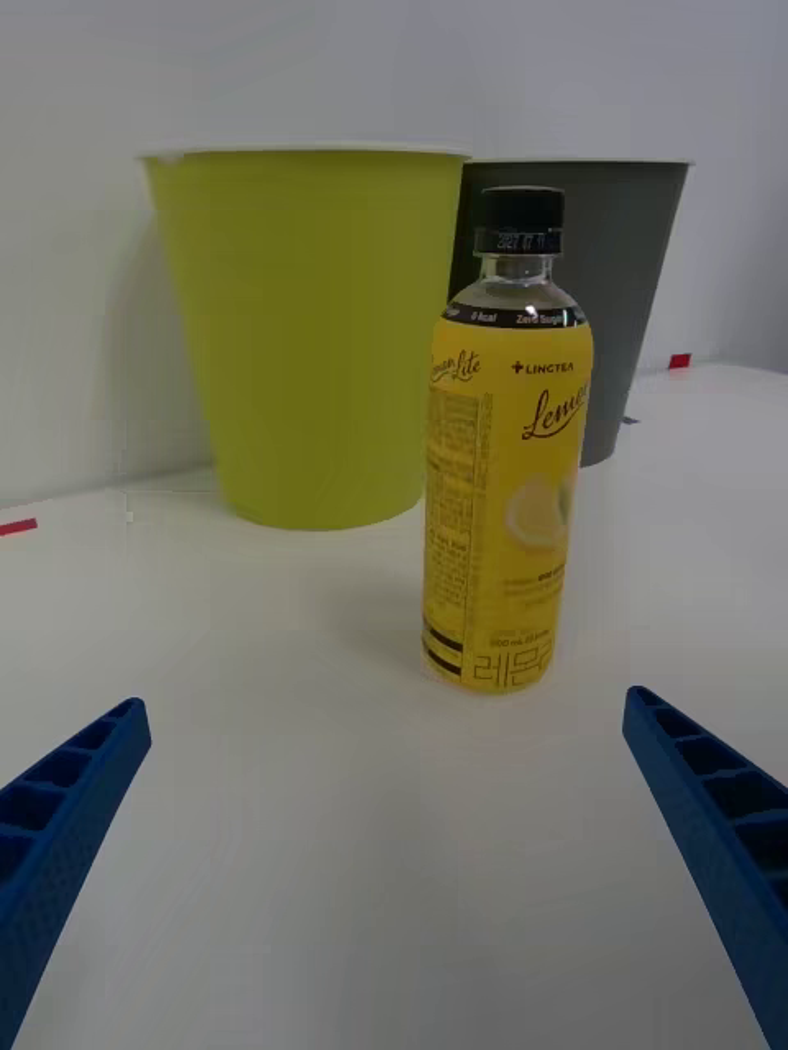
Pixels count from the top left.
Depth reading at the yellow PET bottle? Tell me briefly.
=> About 24.6 centimetres from the camera.
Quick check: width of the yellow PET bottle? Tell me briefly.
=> Around 6.0 centimetres, I'd say.
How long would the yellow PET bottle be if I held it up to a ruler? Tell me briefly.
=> About 20.3 centimetres, I think.
